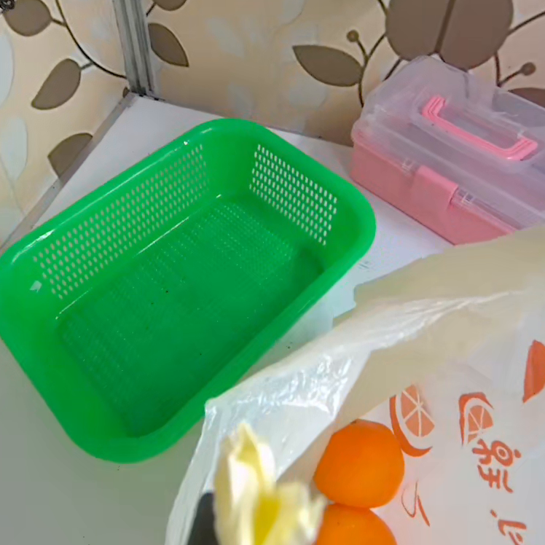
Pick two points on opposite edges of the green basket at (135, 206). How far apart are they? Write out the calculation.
Actual size ~ 37.4 cm
Edges: (41, 398), (292, 146)
Apparent size = sqrt((292 - 41)**2 + (398 - 146)**2) = 356 px
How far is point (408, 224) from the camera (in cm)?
63.9
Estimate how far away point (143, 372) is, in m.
0.53
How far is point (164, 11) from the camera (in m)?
0.79
